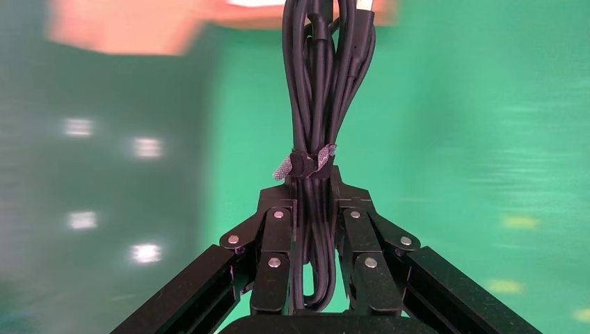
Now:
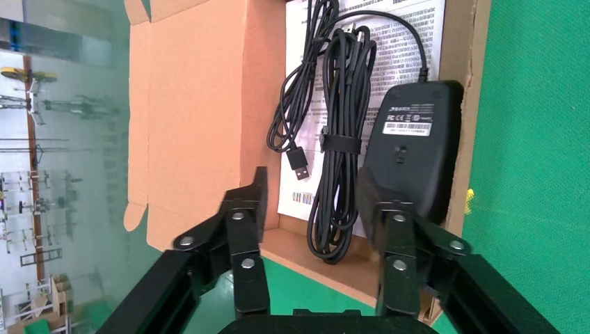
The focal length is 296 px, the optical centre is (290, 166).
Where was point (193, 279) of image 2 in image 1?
on the gripper
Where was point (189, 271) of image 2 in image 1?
on the gripper
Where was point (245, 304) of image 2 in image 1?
on the gripper
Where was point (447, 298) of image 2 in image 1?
on the gripper
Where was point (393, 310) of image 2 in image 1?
on the gripper
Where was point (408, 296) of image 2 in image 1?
on the gripper
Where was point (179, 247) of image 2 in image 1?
on the gripper
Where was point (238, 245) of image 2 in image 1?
on the gripper
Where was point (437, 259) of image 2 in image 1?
on the gripper
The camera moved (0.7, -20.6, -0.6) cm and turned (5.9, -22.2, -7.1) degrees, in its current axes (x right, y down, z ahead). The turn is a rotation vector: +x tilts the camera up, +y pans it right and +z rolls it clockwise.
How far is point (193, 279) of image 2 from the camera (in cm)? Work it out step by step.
In image 1: it moves with the camera, so can't triangulate
Depth by eye ≈ 10.0 cm
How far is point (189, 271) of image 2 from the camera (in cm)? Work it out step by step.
In image 1: it moves with the camera, so can't triangulate
Depth by eye ≈ 9.7 cm
